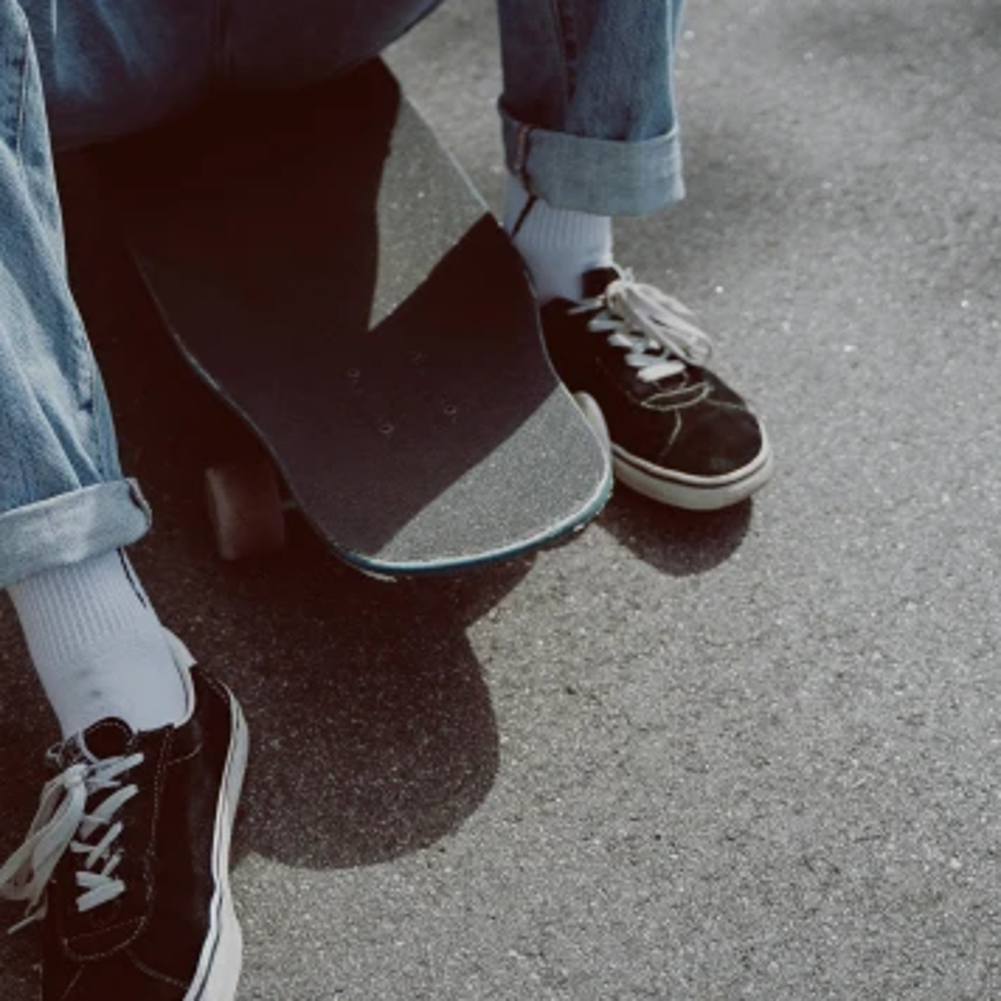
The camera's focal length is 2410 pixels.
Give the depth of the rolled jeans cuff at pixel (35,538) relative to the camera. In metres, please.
1.248
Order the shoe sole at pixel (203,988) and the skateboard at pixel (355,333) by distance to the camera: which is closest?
shoe sole
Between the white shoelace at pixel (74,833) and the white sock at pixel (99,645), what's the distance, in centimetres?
10.2
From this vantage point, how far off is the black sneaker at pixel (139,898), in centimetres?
128.0
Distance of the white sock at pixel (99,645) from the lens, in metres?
1.310
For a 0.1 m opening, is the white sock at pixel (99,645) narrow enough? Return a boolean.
True
